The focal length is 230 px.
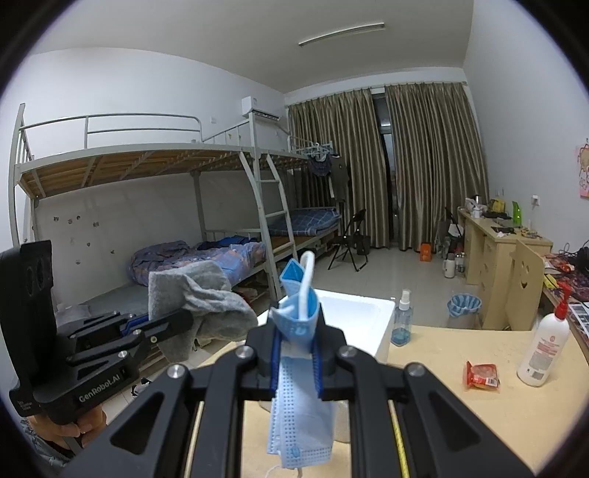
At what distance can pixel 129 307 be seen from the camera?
122.0 cm

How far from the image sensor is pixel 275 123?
3506 mm

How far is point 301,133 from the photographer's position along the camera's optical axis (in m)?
3.70

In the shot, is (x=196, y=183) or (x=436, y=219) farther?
(x=436, y=219)

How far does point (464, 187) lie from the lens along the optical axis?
8.311ft

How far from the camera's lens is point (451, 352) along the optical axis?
0.35m

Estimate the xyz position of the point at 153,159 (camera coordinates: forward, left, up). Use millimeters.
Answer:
(1354, 1064, 686)

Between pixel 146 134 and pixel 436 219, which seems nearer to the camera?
pixel 146 134

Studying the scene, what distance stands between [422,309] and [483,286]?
59.8 cm

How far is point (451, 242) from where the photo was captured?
240.8 cm

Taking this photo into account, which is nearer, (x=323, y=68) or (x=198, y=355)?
(x=198, y=355)

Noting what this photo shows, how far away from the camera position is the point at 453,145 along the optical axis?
244.6cm

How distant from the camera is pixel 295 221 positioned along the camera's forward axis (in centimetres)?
341.2

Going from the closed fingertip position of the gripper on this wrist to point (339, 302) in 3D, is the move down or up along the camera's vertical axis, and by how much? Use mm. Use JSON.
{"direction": "down", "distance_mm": 46}

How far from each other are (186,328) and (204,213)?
263.0 cm

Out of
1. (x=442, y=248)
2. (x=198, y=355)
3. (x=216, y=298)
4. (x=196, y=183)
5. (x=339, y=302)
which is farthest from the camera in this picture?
(x=442, y=248)

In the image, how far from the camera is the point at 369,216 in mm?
3472

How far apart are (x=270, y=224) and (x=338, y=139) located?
1804 mm

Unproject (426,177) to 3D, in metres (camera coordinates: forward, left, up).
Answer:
(2.795, -1.935, 1.083)

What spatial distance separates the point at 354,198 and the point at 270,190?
136.7cm

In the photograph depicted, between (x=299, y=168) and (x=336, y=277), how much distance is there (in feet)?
7.32

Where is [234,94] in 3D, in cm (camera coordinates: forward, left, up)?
(269.1, 90.2, 232.2)

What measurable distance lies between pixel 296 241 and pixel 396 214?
5.851 ft

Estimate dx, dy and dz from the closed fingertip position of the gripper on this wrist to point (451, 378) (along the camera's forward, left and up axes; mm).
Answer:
(161, -287, -198)

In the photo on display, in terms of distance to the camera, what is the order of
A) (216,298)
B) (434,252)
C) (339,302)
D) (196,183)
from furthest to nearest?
(434,252) > (196,183) > (339,302) > (216,298)

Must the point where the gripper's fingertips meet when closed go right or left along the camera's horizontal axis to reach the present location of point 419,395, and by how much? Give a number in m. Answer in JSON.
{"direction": "right", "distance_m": 0.037}

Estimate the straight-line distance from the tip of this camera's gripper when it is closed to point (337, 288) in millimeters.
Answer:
2324
